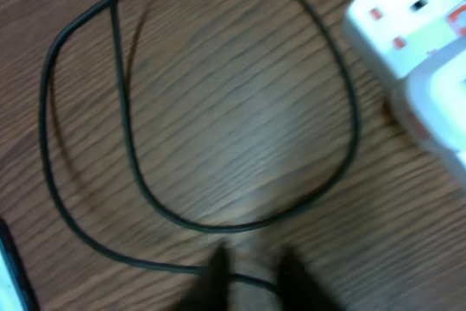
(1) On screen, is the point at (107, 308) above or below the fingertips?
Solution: The point at (107, 308) appears below the fingertips in the camera image.
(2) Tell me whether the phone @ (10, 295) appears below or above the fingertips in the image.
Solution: In the image, the phone @ (10, 295) is below the fingertips.
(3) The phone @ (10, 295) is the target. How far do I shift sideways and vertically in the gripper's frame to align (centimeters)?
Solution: It's 18.1 cm left and 10.5 cm down.
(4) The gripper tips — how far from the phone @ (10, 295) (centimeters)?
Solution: Estimated at 21.9 cm.
